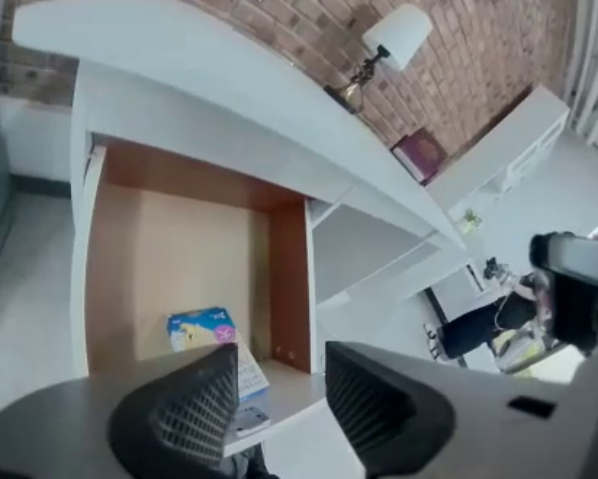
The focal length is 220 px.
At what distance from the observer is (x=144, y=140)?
14.7 centimetres

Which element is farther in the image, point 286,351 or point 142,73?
point 286,351

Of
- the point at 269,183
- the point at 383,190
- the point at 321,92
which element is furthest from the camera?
the point at 321,92

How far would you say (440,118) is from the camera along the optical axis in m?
1.001

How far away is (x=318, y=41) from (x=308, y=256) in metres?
0.677

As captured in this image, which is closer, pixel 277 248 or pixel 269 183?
pixel 269 183

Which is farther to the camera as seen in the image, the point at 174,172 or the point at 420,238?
the point at 420,238

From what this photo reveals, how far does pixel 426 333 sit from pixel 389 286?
2.118 feet

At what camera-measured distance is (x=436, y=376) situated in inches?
2.17

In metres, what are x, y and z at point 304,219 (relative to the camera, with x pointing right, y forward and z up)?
(0.008, 0.349, 0.032)

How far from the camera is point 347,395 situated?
0.078m

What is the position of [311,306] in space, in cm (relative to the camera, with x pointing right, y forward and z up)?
(1.9, 32.4, -10.3)

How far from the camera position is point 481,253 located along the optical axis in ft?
4.903

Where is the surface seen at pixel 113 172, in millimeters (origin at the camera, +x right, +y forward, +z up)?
(-221, 204, 81)

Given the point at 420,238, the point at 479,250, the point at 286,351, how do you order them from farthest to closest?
the point at 479,250
the point at 420,238
the point at 286,351

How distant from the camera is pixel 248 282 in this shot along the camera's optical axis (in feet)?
1.204

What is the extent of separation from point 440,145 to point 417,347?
5.058 feet

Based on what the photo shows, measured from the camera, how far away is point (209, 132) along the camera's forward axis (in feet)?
0.517

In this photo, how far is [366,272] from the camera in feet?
2.691

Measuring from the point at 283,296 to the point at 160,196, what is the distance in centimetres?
25.4

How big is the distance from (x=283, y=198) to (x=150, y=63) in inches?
10.95

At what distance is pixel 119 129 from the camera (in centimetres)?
12.9

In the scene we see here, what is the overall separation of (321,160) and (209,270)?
233mm
